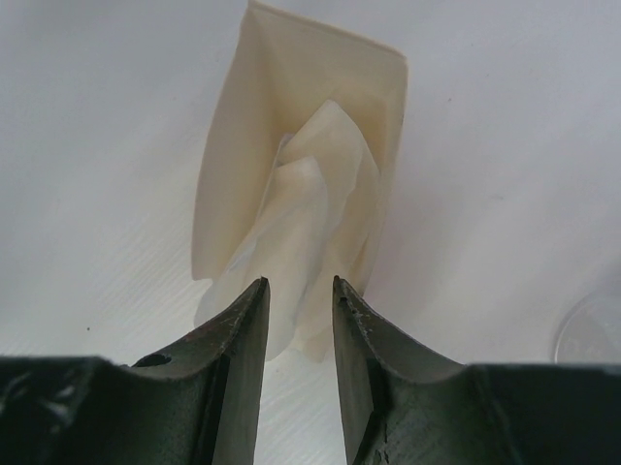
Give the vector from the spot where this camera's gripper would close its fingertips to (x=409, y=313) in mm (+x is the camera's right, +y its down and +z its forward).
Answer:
(65, 28, 84)

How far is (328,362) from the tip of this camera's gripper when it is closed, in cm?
10.4

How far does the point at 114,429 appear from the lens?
1.37 inches

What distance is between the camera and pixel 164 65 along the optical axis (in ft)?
0.82

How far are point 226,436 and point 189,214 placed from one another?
19.3cm

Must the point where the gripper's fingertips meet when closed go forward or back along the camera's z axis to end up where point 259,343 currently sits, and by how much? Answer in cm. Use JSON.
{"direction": "back", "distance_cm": 3.6}

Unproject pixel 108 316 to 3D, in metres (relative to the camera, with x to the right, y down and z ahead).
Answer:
(-0.130, 0.052, 0.242)

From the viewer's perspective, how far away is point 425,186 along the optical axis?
23.7 centimetres

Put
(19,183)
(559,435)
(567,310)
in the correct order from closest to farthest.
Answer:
(559,435)
(567,310)
(19,183)

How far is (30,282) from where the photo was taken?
0.805 feet

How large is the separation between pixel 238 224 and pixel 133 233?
0.07 m

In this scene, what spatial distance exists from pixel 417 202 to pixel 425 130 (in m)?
0.05

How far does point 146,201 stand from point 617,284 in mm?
298

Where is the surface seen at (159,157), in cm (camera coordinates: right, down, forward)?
(-9.8, -5.1, 24.6)

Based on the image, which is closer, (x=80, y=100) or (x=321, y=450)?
(x=321, y=450)

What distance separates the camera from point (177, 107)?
0.813 ft

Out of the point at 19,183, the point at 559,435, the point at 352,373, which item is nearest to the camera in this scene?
the point at 559,435

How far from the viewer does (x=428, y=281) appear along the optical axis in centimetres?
23.4

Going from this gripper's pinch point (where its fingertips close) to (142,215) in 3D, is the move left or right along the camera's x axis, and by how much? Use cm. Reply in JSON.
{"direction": "left", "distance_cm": 10.5}

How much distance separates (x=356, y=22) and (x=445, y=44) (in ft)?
0.19

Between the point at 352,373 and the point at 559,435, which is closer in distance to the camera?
the point at 559,435

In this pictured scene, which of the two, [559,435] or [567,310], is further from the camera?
[567,310]

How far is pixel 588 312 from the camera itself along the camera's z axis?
22.8 cm

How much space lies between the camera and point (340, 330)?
11.8 centimetres

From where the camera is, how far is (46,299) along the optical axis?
24.4 centimetres

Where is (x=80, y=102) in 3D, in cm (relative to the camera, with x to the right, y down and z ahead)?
(-15.4, -8.9, 25.1)

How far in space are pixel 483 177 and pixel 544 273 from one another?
2.74 inches
